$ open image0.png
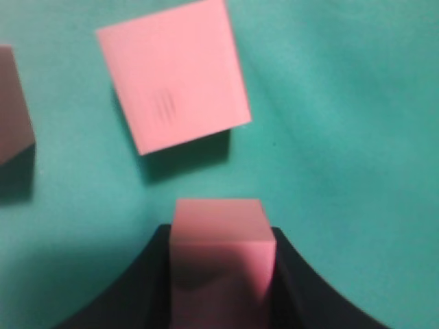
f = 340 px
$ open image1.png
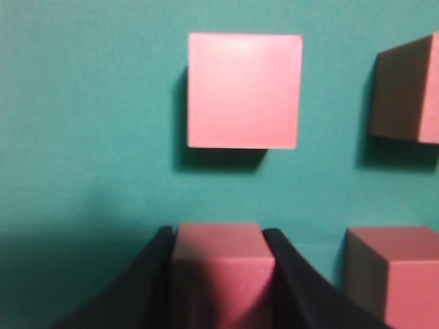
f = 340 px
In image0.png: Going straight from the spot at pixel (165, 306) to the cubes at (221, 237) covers one inch.
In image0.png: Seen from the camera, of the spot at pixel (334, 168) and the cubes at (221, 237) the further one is the spot at pixel (334, 168).
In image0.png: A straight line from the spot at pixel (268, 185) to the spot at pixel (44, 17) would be four inches long.
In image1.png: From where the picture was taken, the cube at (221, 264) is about four inches away.
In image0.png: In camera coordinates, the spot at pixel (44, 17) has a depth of four inches.
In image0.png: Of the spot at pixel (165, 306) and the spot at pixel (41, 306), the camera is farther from the spot at pixel (41, 306).
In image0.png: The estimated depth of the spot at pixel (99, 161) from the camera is four inches.
